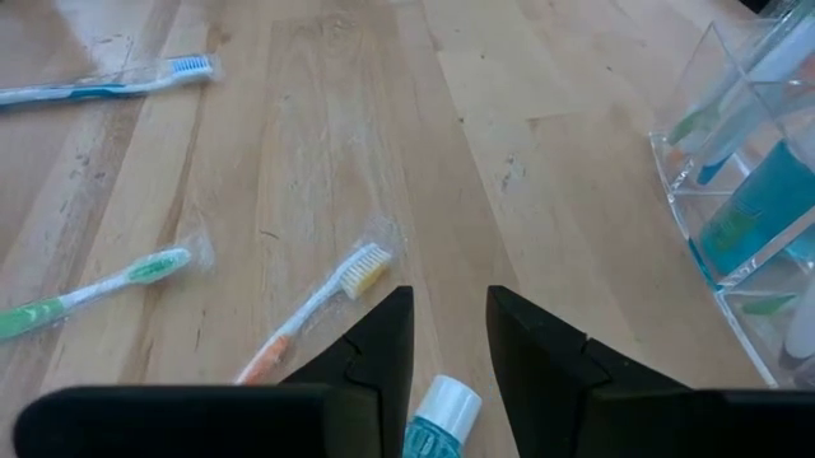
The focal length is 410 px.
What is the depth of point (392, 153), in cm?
27.6
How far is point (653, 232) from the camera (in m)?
0.234
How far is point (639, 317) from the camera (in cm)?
20.4
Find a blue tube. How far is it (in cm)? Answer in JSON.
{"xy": [764, 204], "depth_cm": 18.0}
